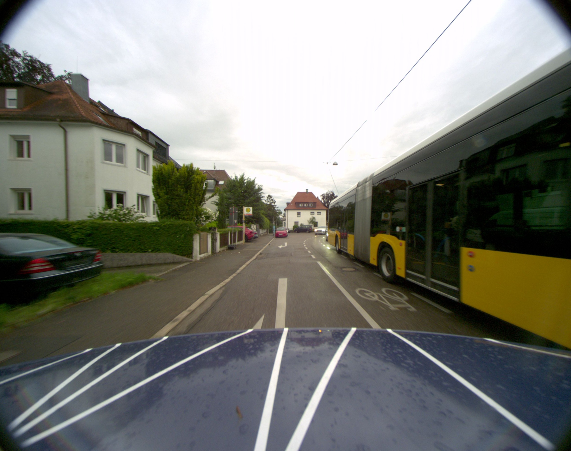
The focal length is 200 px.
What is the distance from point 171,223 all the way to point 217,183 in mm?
27972

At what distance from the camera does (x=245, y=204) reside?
2820cm

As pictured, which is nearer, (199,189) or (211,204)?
(199,189)

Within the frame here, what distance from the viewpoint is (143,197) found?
14.6 m

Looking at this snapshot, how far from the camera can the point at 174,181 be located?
9.05m

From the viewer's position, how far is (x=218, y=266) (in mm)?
8921

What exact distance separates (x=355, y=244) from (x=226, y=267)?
538 centimetres

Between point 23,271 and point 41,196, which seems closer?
point 23,271

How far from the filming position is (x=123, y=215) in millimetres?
11723

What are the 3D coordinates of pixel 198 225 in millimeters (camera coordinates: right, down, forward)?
(-5481, -166, 12419)

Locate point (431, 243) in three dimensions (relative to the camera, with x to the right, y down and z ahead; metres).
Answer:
(3.24, 0.35, 4.49)

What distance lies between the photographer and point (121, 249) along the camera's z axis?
29.8 ft

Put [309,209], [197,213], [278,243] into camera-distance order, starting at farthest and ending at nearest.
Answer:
[309,209] → [278,243] → [197,213]

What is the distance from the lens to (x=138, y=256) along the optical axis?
9034 millimetres

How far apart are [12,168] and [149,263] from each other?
11119 mm

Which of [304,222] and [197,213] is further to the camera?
[304,222]

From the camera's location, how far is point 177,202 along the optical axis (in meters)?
9.26

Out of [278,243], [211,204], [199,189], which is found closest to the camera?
[199,189]

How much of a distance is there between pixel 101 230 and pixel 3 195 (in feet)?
28.6

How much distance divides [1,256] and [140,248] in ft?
18.1

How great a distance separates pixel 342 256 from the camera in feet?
35.7

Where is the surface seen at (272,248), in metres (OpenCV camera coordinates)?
(-1.15, 1.63, 15.95)

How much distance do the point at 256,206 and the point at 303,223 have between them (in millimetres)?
30493
